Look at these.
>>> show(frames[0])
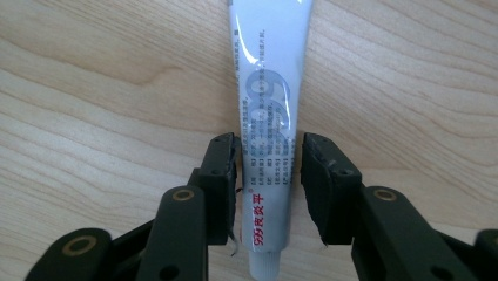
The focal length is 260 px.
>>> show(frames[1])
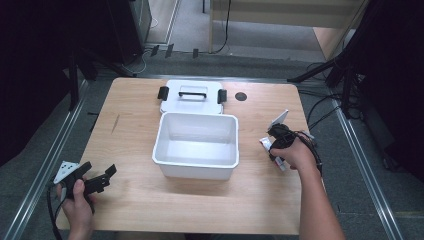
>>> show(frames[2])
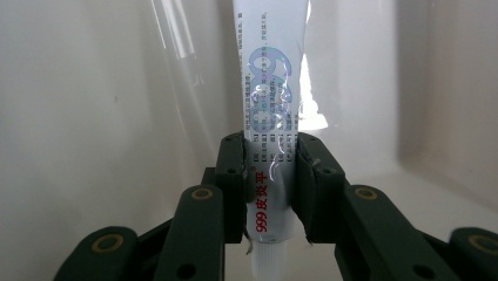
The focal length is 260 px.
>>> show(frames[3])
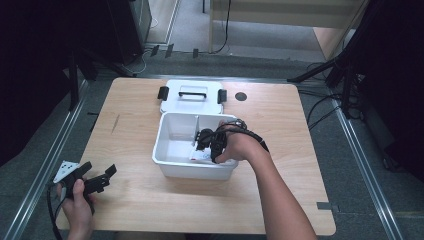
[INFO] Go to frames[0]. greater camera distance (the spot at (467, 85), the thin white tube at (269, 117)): spot at (467, 85)
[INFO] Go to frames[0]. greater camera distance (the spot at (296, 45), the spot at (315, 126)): spot at (315, 126)
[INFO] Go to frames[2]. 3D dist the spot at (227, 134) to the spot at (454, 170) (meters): 0.157
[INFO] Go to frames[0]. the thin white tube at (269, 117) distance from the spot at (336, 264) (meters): 0.092
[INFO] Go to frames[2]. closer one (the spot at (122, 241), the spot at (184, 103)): spot at (122, 241)
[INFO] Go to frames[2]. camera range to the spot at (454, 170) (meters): 0.173
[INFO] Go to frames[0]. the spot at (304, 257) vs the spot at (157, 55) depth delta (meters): 0.027
